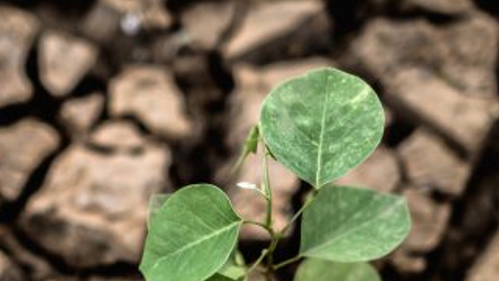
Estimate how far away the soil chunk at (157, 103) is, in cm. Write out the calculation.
Endpoints: (108, 89), (195, 128)
Actual size ≈ 2.7 cm
Size in pixels = √((195 - 108)² + (128 - 89)²) = 95 px
Focal length ≈ 2370 px
Distance from the camera = focal length × actual size / size in pixels = 2370 × 2.7 / 95 = 67.4 cm
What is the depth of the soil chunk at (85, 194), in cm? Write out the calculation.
Endpoints: (144, 136), (64, 263)
Actual size ≈ 4.1 cm
Size in pixels = √((144 - 64)² + (263 - 136)²) = 150 px
Distance from the camera = focal length × actual size / size in pixels = 2370 × 4.1 / 150 = 64.8 cm
